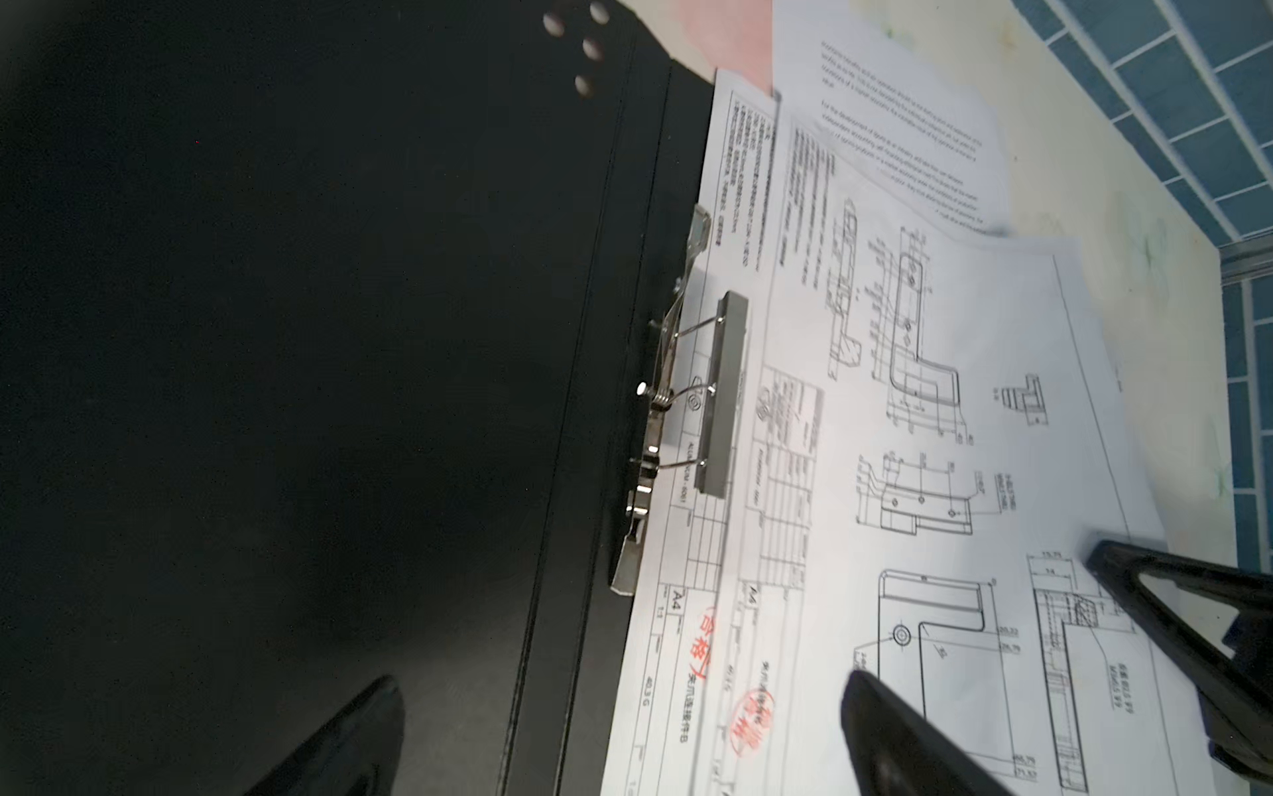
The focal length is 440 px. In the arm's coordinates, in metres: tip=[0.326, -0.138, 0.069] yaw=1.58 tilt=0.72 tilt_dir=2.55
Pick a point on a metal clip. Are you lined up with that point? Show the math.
Metal clip: pixel (720, 393)
Where the gripper would land if it went straight down: (539, 619)
Gap right in the picture ~ 0.057 m
Gap up in the picture ~ 0.069 m
Picture right, in the arm's axes = (cos(yaw), sin(yaw)) = (cos(1.58), sin(1.58)) = (-0.009, 1.000)
Picture up, in the arm's axes = (-sin(yaw), cos(yaw)) = (-1.000, -0.009)
Move = gap right * picture right + gap up * picture up = 0.057 * (-0.009, 1.000) + 0.069 * (-1.000, -0.009) = (-0.070, 0.056) m
Target = tip + move = (0.326, -0.138) + (-0.070, 0.056) = (0.256, -0.082) m
Distance to move = sqrt((-0.070)**2 + 0.056**2) = 0.090 m
Lined up (within 0.02 m)? 0.090 >= 0.02, so no
